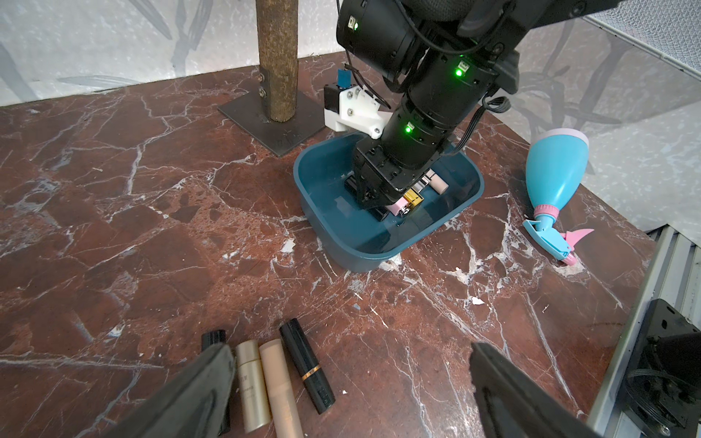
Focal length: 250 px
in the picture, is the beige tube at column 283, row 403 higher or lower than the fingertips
lower
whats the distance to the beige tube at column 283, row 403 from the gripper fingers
about 15.9 centimeters
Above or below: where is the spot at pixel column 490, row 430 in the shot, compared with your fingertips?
below
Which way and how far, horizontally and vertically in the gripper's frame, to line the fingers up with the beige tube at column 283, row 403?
left by 5.6 centimeters, down by 13.8 centimeters
